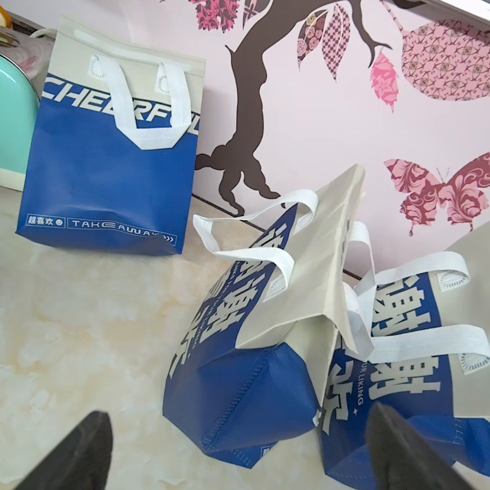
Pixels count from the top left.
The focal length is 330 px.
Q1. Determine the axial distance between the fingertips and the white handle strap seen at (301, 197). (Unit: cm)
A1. Something like 23.8 centimeters.

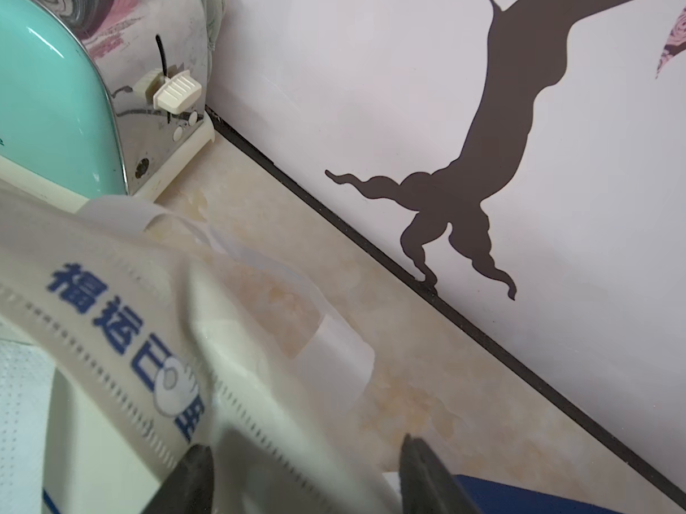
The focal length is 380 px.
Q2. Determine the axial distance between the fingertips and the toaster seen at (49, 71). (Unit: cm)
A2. Something like 21.9 centimeters.

